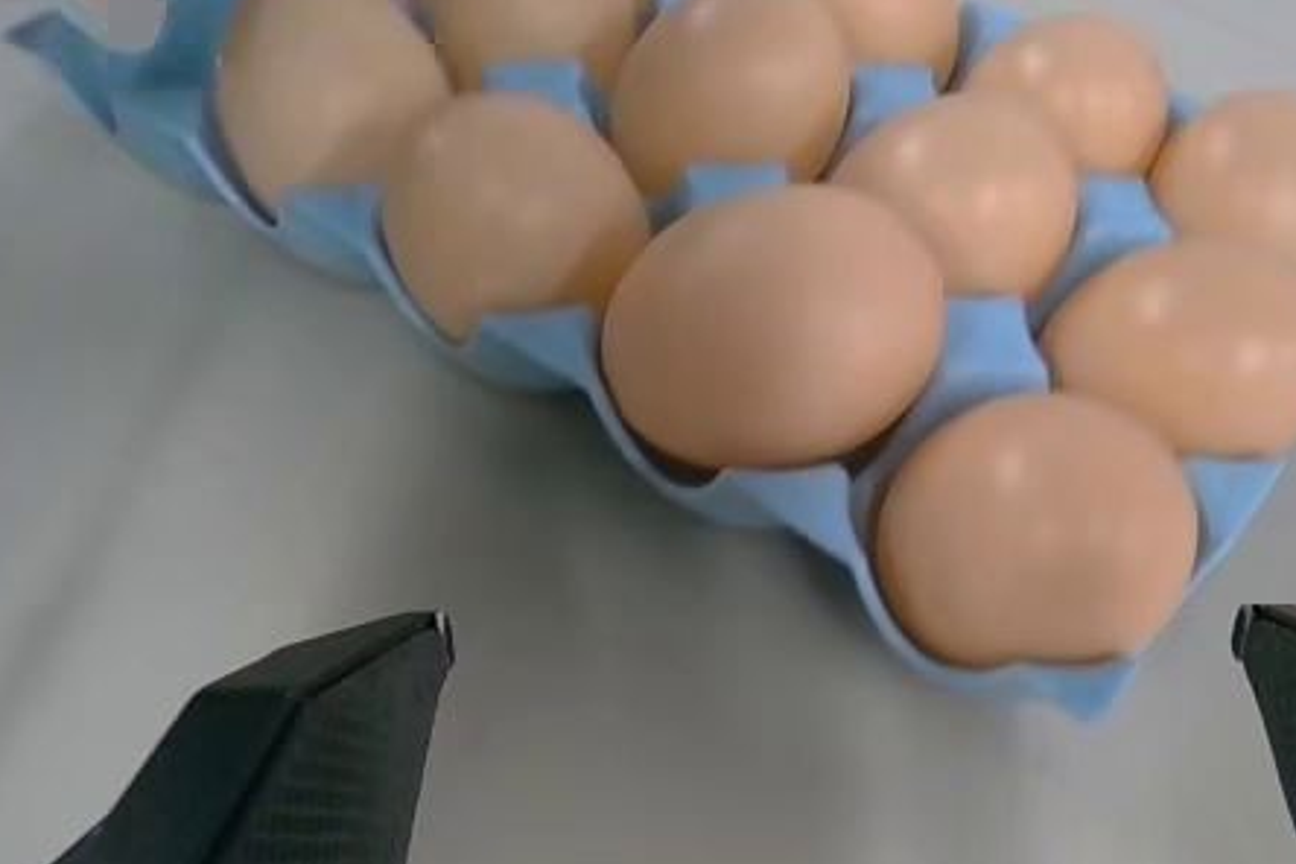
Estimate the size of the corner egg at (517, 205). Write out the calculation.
True span: about 3.8 cm
Endpoints: (383, 234), (628, 182)
Span in the image = sqrt((628 - 383)^2 + (234 - 182)^2) = 250 px
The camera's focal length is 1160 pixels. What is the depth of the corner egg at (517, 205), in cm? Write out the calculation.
Distance from the camera = focal length * true span / span in the image = 1160 * 3.8 / 250 = 17.6 cm
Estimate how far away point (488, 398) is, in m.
0.201
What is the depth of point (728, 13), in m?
0.194
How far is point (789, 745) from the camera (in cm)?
16.6
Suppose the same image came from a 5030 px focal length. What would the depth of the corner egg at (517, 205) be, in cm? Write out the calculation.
Distance from the camera = focal length * true span / span in the image = 5030 * 3.8 / 250 = 76.5 cm
